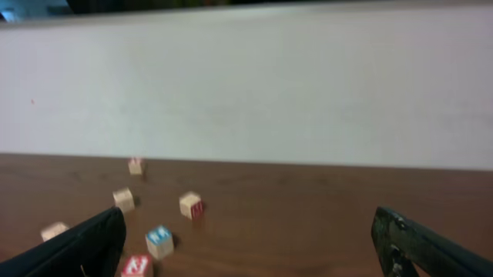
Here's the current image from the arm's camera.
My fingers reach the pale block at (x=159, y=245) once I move 13 centimeters to the left, 23 centimeters down and 20 centimeters forward.
